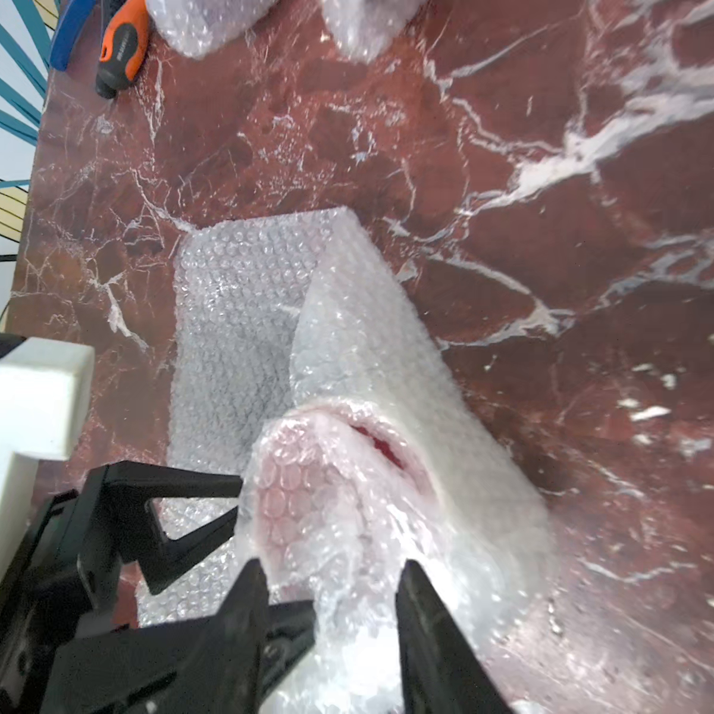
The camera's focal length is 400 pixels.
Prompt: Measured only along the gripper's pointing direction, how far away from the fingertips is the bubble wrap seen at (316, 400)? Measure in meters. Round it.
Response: 0.07

